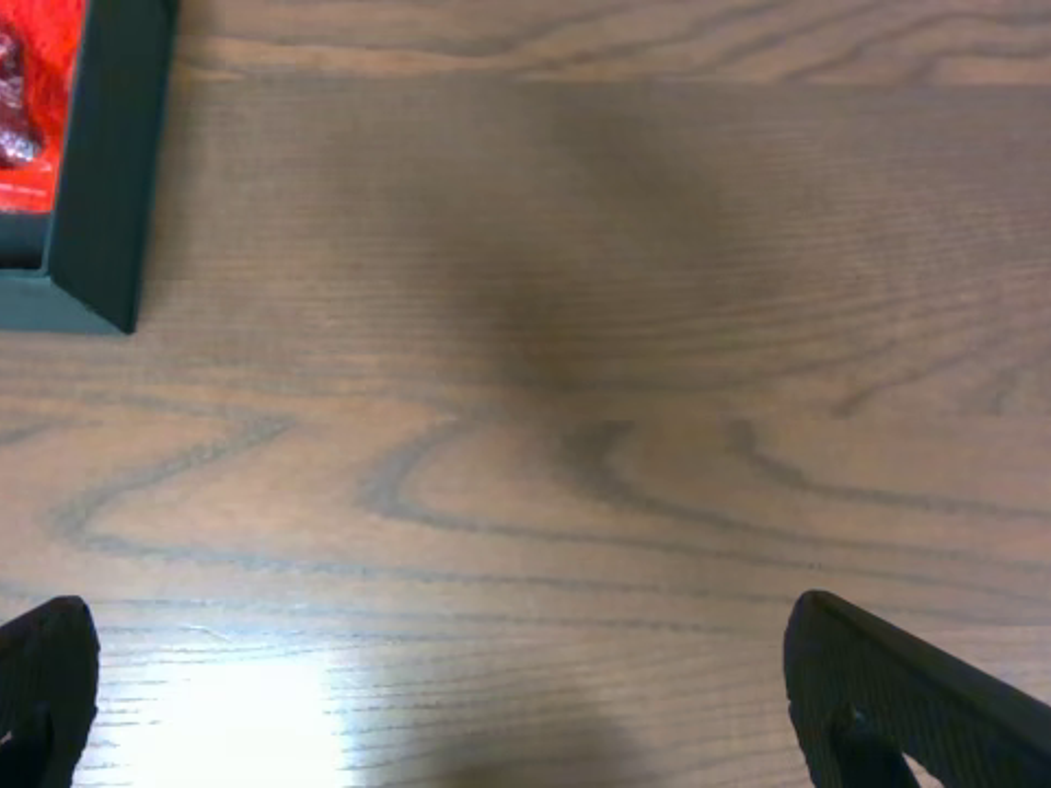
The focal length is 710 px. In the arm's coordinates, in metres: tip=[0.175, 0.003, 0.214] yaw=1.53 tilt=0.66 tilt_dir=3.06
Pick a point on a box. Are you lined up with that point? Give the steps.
Box: at (1, 285)
Spot straight below the gripper: (415, 586)
Gap right in the picture ≈ -0.158 m
Gap up in the picture ≈ 0.111 m
Picture right, in the arm's axes = (cos(yaw), sin(yaw)) = (cos(1.53), sin(1.53)) = (0.041, 0.999)
Picture up, in the arm's axes = (-sin(yaw), cos(yaw)) = (-0.999, 0.041)
Move = gap right × picture right + gap up × picture up = -0.158 × (0.041, 0.999) + 0.111 × (-0.999, 0.041) = (-0.117, -0.153) m
New position = tip + move = (0.175, 0.003) + (-0.117, -0.153) = (0.058, -0.150) m
Length of the move = √((-0.117)² + (-0.153)²) = 0.193 m
Lined up (within 0.02 m)? 0.193 ≥ 0.02, so no
